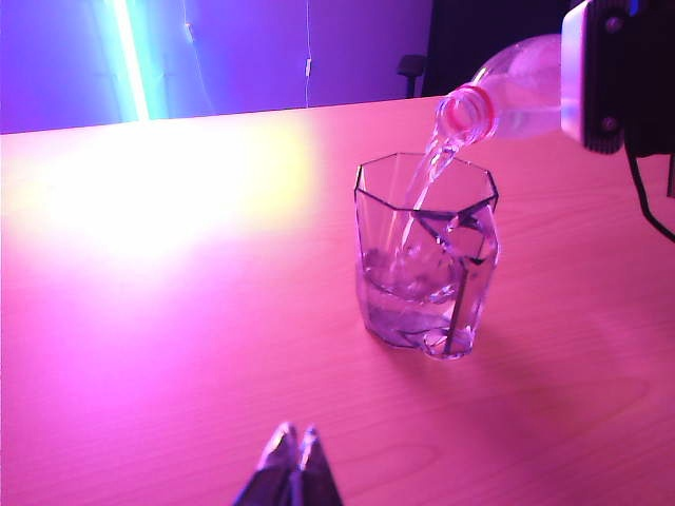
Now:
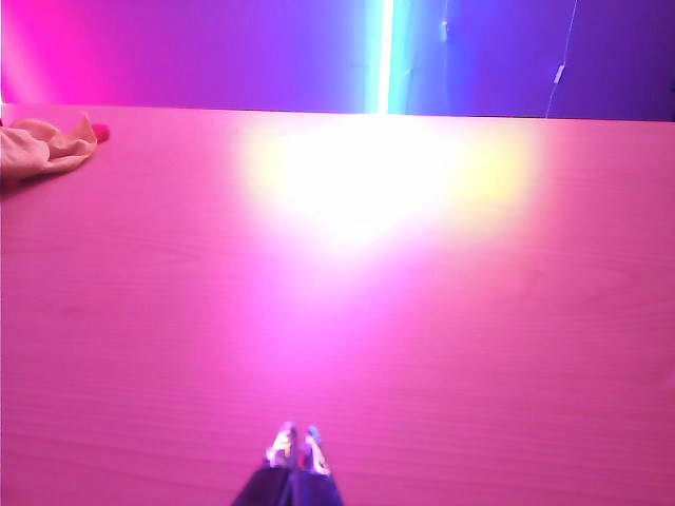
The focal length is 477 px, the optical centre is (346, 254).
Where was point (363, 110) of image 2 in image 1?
[121, 118]
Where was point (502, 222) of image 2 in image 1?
[227, 214]
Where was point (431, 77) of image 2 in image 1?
[187, 79]
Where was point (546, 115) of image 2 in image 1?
[307, 105]
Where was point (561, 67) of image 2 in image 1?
[309, 61]
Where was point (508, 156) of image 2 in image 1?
[238, 150]
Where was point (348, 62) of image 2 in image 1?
[90, 72]
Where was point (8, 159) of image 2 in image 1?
out of view
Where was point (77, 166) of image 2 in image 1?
out of view
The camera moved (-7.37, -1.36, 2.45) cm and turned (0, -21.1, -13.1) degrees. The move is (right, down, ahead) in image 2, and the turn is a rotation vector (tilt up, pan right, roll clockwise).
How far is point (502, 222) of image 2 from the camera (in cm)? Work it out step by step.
Match in image 1: (227, 214)
Lens distortion: small
With the camera's turn undone = (227, 214) rotated by (0, 21.1, 13.1) degrees = (416, 209)
Parallax in x = 416 − 502 = -86 px
Pixels from centre = 416 − 346 = 70 px
Depth = (focal length × move right − pixels from centre × move ahead) ÷ parallax = (477 × (-7.37) − 70 × 2.45) ÷ (-86) = (-3515.49 − 171.5) ÷ (-86) = -3686.99 ÷ (-86) = 42.9 cm
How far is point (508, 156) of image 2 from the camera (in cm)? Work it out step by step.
Match in image 1: (238, 150)
Lens distortion: small
With the camera's turn undone = (238, 150) rotated by (0, 21.1, 13.1) degrees = (441, 149)
Parallax in x = 441 − 508 = -67 px
Pixels from centre = 441 − 346 = 95 px
Depth = (focal length × move right − pixels from centre × move ahead) ÷ parallax = (477 × (-7.37) − 95 × 2.45) ÷ (-67) = (-3515.49 − 232.75) ÷ (-67) = -3748.24 ÷ (-67) = 55.9 cm
